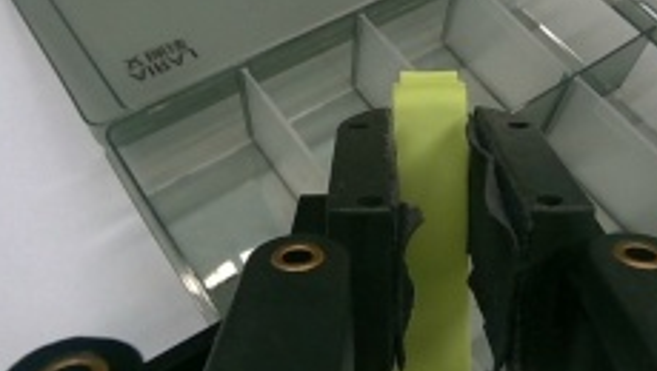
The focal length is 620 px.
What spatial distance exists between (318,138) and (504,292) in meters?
0.168

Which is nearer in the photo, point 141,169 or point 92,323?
point 92,323

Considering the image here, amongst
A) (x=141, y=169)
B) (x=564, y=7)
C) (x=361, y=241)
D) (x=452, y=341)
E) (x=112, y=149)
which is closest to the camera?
(x=361, y=241)

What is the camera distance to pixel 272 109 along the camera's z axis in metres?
0.203

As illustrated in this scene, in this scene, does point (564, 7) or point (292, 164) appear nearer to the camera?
point (292, 164)

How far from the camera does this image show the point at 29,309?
0.212 meters

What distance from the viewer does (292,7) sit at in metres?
0.275

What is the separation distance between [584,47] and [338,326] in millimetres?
235

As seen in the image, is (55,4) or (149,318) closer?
(149,318)

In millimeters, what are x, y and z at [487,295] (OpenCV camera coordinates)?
(24, 16, 90)

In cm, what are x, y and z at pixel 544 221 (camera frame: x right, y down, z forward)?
(2.7, 0.4, 7.6)

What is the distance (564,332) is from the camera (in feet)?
0.265

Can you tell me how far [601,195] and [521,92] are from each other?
0.168 feet

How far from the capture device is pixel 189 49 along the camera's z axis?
0.258 m

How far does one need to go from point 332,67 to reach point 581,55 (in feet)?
0.356

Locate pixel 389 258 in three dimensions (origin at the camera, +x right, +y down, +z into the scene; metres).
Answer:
(0.008, 0.009, 0.080)

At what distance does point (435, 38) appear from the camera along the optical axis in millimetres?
271

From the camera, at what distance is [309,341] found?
6.2 cm

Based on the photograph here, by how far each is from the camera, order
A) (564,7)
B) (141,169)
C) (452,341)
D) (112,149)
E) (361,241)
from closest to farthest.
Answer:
(361,241) < (452,341) < (112,149) < (141,169) < (564,7)

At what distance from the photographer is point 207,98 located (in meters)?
0.217

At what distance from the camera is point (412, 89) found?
96 mm

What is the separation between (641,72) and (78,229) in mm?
225
